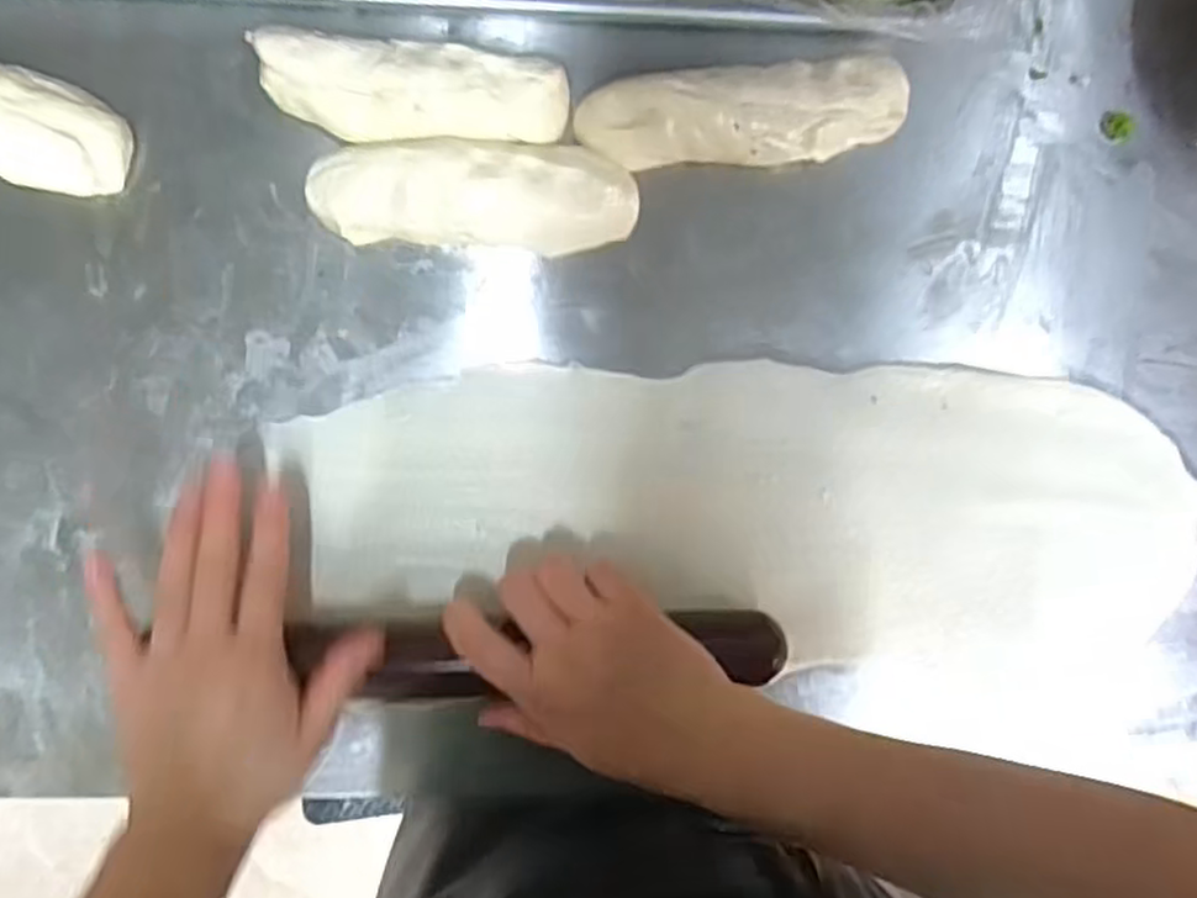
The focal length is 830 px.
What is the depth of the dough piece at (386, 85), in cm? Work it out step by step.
Edge pixels: (260, 79), (569, 110)
Physical size ≈ 16.0 cm
Apparent size = √((569 − 260)² + (110 − 79)²) = 311 px
Distance from the camera = focal length × physical size ÷ apparent size = 830 × 16.0 ÷ 311 = 42.7 cm
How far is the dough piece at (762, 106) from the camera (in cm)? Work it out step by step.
Edge pixels: (572, 132), (909, 102)
Physical size ≈ 17.8 cm
Apparent size = √((909 − 572)² + (132 − 102)²) = 338 px
Distance from the camera = focal length × physical size ÷ apparent size = 830 × 17.8 ÷ 338 = 43.7 cm
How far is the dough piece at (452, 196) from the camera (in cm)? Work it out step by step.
Edge pixels: (305, 184), (640, 207)
Physical size ≈ 17.3 cm
Apparent size = √((640 − 305)² + (207 − 184)²) = 336 px
Distance from the camera = focal length × physical size ÷ apparent size = 830 × 17.3 ÷ 336 = 42.7 cm
